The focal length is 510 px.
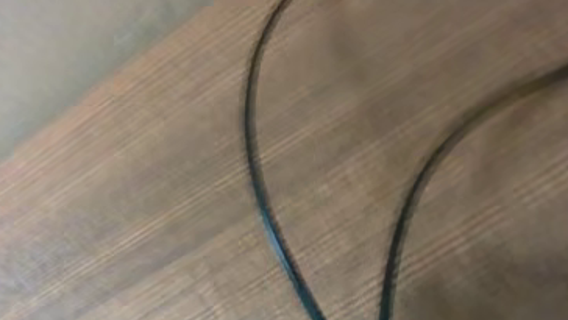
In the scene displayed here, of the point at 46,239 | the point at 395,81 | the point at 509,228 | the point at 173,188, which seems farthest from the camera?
the point at 46,239

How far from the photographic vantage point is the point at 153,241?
21.0 centimetres

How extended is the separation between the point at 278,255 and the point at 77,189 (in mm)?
121

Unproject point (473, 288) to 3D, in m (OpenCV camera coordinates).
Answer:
(0.056, 0.038, 0.144)

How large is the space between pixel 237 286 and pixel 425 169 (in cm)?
7.8

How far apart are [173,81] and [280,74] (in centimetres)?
6.1

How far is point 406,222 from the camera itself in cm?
16.3

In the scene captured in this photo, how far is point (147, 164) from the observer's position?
23.4 cm

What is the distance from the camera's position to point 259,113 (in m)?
0.218

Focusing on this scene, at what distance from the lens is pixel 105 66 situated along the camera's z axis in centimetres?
28.8

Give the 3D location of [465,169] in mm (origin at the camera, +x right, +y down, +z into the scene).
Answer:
(60, 3, 164)

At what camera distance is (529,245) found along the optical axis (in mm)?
143

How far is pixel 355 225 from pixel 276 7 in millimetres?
125

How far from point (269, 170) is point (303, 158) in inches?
0.59

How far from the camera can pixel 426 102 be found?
183 millimetres

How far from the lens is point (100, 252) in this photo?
0.220m

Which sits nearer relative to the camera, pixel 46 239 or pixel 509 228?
pixel 509 228

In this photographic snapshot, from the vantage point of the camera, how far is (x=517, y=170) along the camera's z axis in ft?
0.510

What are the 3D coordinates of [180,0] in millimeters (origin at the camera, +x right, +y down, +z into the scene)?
(-55, -85, 279)

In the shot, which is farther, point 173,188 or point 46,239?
point 46,239

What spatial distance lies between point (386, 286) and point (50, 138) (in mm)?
207

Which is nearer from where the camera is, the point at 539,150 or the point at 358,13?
the point at 539,150

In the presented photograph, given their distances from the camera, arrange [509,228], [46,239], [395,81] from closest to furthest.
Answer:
[509,228] < [395,81] < [46,239]
